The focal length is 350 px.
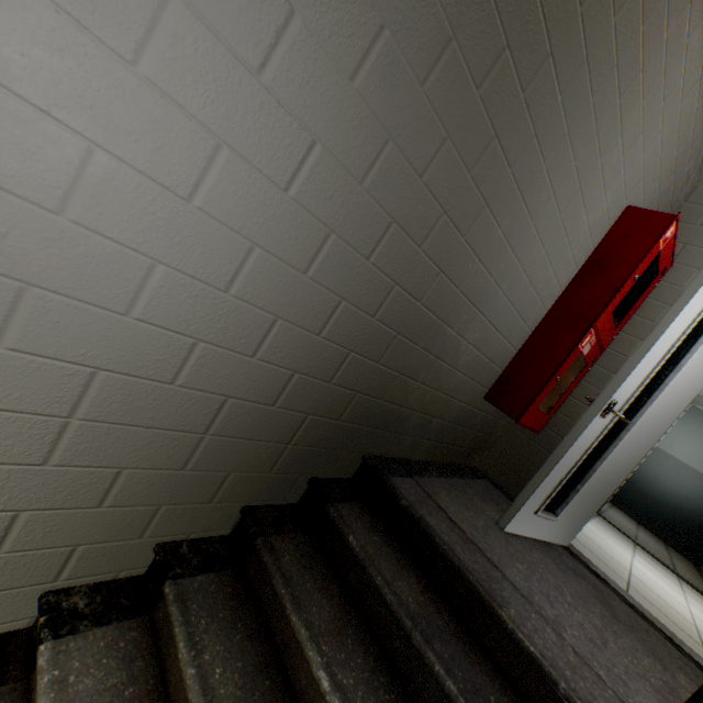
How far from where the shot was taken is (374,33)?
3.01ft

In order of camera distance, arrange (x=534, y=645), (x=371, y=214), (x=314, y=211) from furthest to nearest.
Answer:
(x=534, y=645)
(x=371, y=214)
(x=314, y=211)

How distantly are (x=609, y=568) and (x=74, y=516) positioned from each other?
12.2ft

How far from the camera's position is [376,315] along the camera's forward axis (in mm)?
1463

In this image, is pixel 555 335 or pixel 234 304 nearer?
pixel 234 304

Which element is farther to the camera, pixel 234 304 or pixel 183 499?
pixel 183 499

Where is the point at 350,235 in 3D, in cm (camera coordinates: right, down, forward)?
(0, -39, 119)

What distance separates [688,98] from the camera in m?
2.08

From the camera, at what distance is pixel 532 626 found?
1422 millimetres

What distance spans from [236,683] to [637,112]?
10.0ft

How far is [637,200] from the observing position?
2391 millimetres

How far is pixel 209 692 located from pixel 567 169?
99.6 inches

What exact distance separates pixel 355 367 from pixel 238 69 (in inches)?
42.2

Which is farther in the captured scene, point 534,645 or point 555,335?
point 555,335

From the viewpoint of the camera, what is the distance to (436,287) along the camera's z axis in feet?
5.25

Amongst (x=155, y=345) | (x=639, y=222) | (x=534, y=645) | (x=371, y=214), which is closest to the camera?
(x=155, y=345)

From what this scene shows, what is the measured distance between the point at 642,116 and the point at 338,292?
2006 millimetres

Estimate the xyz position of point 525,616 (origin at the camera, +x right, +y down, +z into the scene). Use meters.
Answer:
(0.72, 1.10, 1.46)

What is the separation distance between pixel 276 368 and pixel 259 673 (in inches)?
40.8

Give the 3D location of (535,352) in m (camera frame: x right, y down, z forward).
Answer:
(1.27, 0.00, 2.42)

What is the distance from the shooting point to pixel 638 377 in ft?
6.79

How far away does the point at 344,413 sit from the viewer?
1677mm

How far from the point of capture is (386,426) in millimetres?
1966
